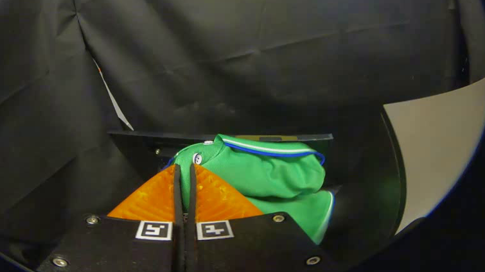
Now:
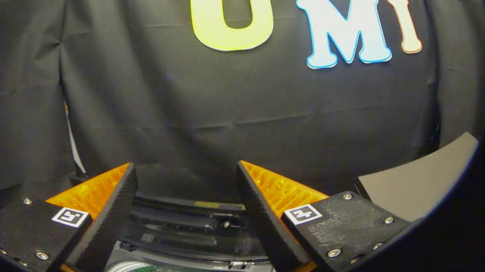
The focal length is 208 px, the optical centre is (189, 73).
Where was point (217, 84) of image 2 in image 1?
[235, 15]
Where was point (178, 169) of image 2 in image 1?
[217, 104]
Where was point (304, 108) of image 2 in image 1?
[327, 31]
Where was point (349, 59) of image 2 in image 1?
out of view
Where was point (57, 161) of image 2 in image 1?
[103, 124]
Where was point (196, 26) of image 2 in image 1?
out of view
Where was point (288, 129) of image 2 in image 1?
[315, 53]
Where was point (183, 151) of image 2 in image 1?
[218, 86]
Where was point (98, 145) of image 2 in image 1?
[136, 96]
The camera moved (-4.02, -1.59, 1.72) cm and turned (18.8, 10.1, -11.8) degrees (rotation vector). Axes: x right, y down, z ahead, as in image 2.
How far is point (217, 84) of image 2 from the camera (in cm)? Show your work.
Match in image 1: (235, 15)
Lens distortion: too large to triangulate
Estimated depth ≈ 67.5 cm
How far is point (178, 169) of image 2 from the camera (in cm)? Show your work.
Match in image 1: (217, 104)
Lens distortion: too large to triangulate
Estimated depth ≈ 66.6 cm
